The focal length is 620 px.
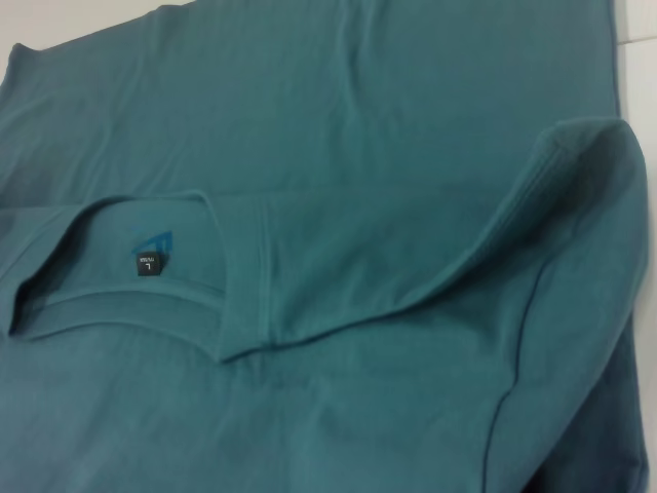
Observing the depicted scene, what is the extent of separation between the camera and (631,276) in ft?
0.80

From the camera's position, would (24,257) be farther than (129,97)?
No

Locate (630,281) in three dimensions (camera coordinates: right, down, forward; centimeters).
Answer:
(11.4, 1.3, 24.2)

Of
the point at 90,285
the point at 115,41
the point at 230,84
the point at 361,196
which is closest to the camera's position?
the point at 361,196

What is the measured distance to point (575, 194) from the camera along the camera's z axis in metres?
0.27

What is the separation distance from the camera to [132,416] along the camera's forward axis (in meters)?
0.31

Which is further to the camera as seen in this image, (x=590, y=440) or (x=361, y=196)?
(x=361, y=196)

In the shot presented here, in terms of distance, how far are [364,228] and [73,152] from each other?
0.28 m

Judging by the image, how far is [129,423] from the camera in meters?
0.30

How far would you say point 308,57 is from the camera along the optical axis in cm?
42.7

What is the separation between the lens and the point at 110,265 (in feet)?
1.25

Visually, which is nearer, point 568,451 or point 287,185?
point 568,451

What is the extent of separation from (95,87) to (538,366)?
0.44 metres

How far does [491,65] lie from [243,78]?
0.595ft

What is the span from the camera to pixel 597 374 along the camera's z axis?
22.9 cm

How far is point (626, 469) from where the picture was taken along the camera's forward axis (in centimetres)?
21.0

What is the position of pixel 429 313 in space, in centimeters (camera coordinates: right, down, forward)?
(4.1, 2.8, 26.9)

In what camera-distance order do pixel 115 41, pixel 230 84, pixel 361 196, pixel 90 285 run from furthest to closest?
pixel 115 41, pixel 230 84, pixel 90 285, pixel 361 196

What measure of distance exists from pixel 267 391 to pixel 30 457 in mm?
137

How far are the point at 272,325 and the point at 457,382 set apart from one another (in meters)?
0.10

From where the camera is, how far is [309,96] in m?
0.40

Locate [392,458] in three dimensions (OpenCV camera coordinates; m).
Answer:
(0.022, 0.080, 0.237)

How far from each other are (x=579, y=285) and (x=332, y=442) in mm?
117
